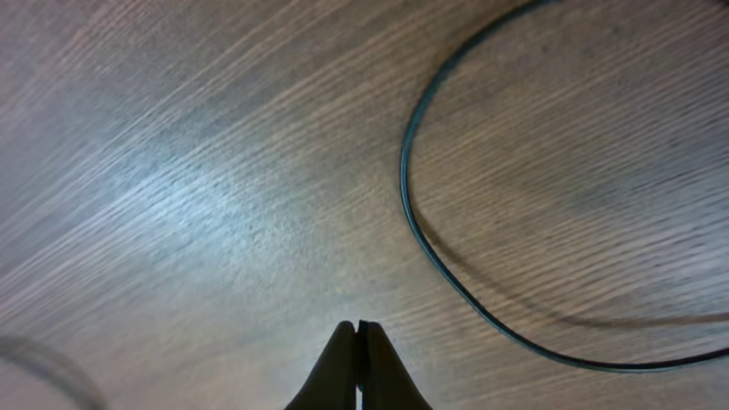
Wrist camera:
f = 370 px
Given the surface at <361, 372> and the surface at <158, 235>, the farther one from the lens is the surface at <158, 235>.
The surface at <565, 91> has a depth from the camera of 138 mm.
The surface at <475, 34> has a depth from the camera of 138 mm.
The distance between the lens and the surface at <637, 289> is 155 mm.
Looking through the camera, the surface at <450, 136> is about 150 mm away.
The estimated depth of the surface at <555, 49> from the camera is 134 mm.
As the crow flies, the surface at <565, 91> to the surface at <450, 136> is 45 mm.
